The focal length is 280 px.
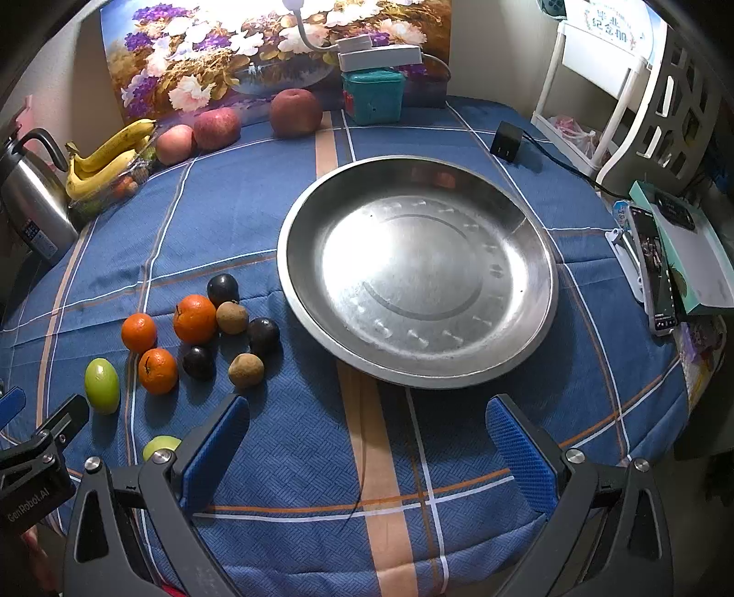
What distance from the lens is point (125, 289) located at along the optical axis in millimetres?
229

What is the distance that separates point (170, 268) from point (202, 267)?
0.045 metres

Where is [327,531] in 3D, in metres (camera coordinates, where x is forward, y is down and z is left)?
(0.146, 0.143, 0.025)

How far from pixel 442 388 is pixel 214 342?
17.6cm

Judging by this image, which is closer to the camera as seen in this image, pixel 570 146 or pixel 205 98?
pixel 205 98

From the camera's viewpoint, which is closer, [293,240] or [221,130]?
[293,240]

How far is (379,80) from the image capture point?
28.5 cm

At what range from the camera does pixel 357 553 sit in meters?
0.138

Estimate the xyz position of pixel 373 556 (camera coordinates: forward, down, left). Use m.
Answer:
(0.137, 0.160, -0.005)

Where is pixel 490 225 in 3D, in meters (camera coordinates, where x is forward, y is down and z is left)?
(0.255, -0.091, -0.127)

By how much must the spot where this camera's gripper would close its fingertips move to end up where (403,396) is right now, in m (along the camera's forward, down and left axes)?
(0.060, 0.019, -0.025)

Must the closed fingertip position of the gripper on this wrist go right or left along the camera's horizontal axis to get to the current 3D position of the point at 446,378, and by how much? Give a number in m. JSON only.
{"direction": "right", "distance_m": 0.048}

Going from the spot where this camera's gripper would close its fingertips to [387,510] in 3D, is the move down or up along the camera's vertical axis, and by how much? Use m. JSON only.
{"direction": "down", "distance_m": 0.092}

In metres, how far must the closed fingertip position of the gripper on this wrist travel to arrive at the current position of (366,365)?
0.038

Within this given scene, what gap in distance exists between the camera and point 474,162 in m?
0.313

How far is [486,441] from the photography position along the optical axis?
173 millimetres

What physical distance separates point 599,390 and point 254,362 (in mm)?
292

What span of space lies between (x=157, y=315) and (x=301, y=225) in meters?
0.163

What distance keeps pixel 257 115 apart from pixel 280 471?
49.9cm

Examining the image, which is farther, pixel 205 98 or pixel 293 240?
pixel 205 98

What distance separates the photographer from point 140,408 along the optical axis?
0.581 ft

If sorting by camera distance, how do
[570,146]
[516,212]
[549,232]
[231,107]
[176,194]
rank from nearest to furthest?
[516,212]
[549,232]
[176,194]
[231,107]
[570,146]

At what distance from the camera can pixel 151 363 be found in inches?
6.63

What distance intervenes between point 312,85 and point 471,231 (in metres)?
0.357

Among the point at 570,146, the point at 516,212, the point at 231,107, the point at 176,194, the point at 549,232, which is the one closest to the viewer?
the point at 516,212

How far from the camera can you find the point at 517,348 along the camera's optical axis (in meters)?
0.175

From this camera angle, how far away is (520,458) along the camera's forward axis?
0.076 m
